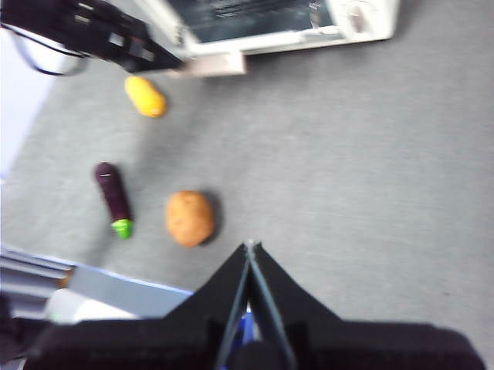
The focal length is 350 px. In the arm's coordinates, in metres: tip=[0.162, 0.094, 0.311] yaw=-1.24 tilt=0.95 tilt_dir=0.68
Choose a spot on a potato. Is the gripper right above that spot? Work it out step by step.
Potato: at (189, 220)
Spot straight below the gripper: (372, 332)
Error right in the image ≈ -0.214 m
Error up in the image ≈ 0.146 m
Image right, in the arm's axes = (cos(yaw), sin(yaw)) = (cos(-1.24), sin(-1.24)) = (0.325, -0.946)
Image up, in the arm's axes = (-sin(yaw), cos(yaw)) = (0.946, 0.325)
Move = error right × image right + error up × image up = -0.214 × (0.325, -0.946) + 0.146 × (0.946, 0.325) = (0.069, 0.250) m
Goal = tip + move = (0.162, 0.094) + (0.069, 0.250) = (0.231, 0.344) m
Distance to move = √(0.069² + 0.250²) = 0.259 m
Lined up (within 0.02 m)? 0.259 ≥ 0.02, so no
